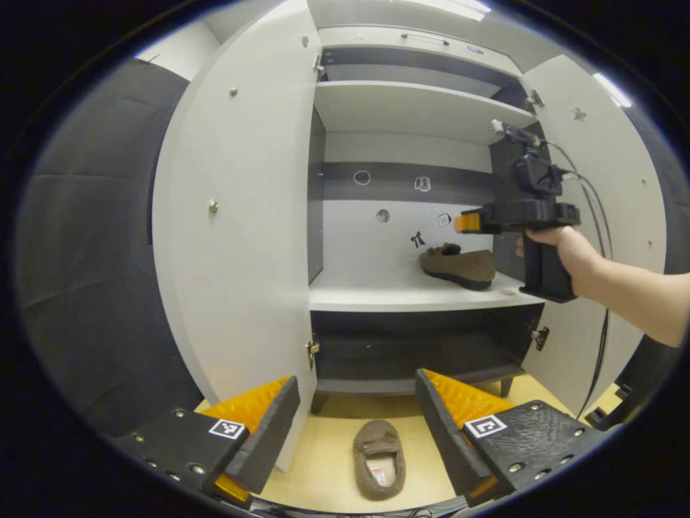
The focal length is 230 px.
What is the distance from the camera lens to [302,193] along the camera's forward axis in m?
0.313

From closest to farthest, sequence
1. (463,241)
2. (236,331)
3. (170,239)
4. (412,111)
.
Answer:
1. (170,239)
2. (236,331)
3. (412,111)
4. (463,241)

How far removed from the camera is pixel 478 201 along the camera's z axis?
57.0 cm

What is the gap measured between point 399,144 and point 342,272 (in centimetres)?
43.3

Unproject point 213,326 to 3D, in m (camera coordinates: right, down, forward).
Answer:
(-0.084, 0.048, 0.123)

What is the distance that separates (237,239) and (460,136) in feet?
2.241

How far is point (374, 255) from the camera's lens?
60.9 centimetres

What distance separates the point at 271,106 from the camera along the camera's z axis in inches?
6.98

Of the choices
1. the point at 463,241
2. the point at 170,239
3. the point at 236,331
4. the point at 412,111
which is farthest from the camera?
the point at 463,241

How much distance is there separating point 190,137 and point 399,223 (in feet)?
1.822

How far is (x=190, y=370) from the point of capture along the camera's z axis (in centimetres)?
10.2

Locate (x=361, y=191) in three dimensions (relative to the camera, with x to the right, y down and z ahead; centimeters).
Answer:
(4.2, -20.4, 58.2)

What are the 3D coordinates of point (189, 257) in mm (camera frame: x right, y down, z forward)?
(-86, -1, 105)

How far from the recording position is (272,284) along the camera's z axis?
0.219 metres

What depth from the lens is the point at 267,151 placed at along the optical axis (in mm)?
190

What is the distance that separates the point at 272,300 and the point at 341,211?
425 millimetres

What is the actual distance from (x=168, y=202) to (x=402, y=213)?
0.566 meters

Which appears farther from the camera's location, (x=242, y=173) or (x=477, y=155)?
(x=477, y=155)

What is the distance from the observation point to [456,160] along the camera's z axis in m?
0.553

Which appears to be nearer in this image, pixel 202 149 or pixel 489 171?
pixel 202 149

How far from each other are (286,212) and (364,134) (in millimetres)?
468

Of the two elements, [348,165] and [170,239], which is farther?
[348,165]

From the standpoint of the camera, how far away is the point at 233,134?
5.16 inches
